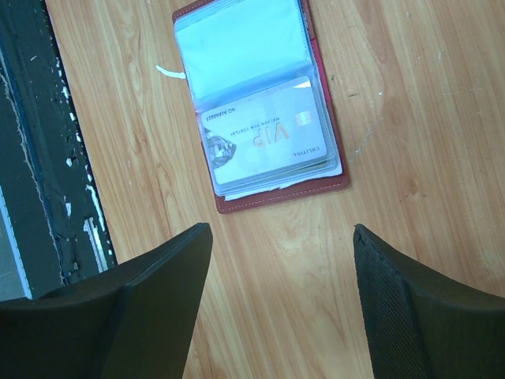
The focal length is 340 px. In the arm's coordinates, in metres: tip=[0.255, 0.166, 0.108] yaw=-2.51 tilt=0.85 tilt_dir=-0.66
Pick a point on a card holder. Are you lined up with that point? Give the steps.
Card holder: at (212, 92)
Spot straight below the gripper: (322, 208)
Error right in the image: about -0.079 m
Error up in the image: about 0.081 m
Image right, in the arm's axes = (cos(yaw), sin(yaw)) = (cos(-2.51), sin(-2.51)) = (-0.807, -0.590)
Image up, in the arm's axes = (-sin(yaw), cos(yaw)) = (0.590, -0.807)
Move = error right * image right + error up * image up = -0.079 * (-0.807, -0.590) + 0.081 * (0.590, -0.807) = (0.112, -0.019) m
New position = tip + move = (0.255, 0.166) + (0.112, -0.019) = (0.367, 0.147) m
Distance to move = sqrt(0.112^2 + (-0.019)^2) = 0.114 m
Lined up (within 0.02 m)? 0.114 >= 0.02, so no
